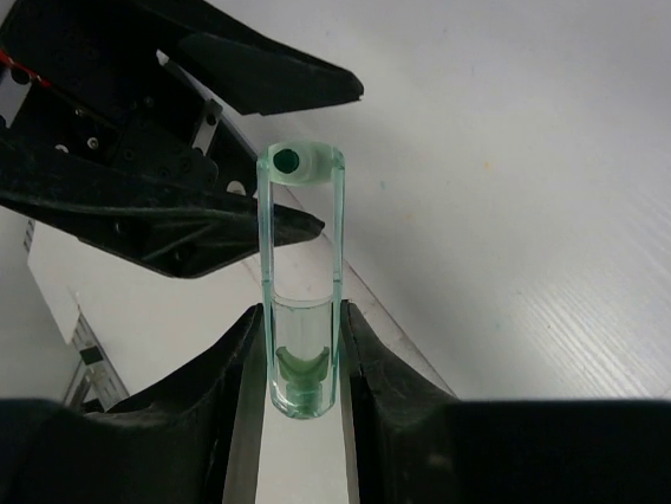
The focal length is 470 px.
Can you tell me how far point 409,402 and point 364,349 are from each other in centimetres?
3.1

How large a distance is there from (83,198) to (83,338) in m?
0.650

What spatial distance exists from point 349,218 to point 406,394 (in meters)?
0.328

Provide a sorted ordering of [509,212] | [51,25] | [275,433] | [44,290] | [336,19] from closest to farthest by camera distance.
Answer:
[51,25] < [509,212] < [336,19] < [275,433] < [44,290]

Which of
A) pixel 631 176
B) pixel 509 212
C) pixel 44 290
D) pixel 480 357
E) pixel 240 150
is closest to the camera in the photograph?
pixel 631 176

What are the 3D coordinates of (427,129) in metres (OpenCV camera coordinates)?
(0.067, -0.090, 0.344)

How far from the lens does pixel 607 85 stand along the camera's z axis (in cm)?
27.2

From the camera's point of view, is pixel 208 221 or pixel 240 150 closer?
pixel 208 221

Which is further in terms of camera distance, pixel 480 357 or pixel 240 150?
pixel 240 150

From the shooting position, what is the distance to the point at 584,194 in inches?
11.39

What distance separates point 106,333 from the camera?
72.1 cm

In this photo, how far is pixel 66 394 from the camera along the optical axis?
2.373 ft

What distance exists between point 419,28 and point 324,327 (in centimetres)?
26.8

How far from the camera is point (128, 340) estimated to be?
0.681m

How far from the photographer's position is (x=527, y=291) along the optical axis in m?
0.320

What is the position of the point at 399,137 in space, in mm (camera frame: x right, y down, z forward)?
(49, -87, 359)

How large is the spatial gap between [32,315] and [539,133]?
983 mm

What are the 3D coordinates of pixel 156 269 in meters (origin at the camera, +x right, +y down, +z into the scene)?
(-0.079, 0.008, 0.203)

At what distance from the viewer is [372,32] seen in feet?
1.174

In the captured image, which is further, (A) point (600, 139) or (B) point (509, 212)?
(B) point (509, 212)

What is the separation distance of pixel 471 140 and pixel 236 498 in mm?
292

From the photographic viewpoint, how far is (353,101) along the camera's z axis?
0.190 meters

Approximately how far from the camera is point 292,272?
0.453 meters
